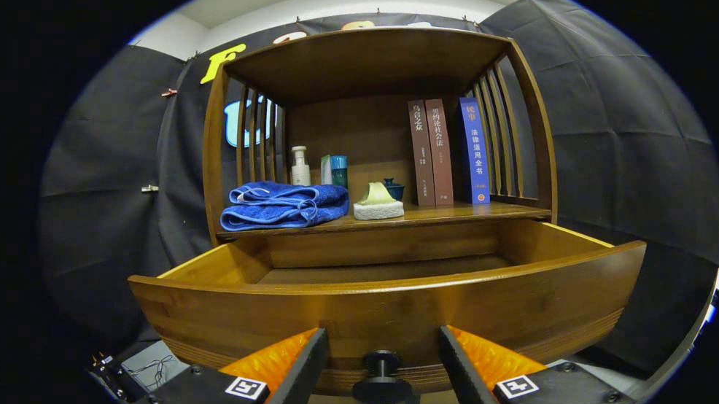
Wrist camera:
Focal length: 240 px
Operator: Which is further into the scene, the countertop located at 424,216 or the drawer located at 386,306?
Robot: the countertop
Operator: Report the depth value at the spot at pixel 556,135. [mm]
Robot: 639 millimetres
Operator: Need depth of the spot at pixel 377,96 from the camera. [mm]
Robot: 622 millimetres
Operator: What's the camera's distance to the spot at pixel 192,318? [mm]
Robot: 141 millimetres
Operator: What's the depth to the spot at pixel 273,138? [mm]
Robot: 564 millimetres
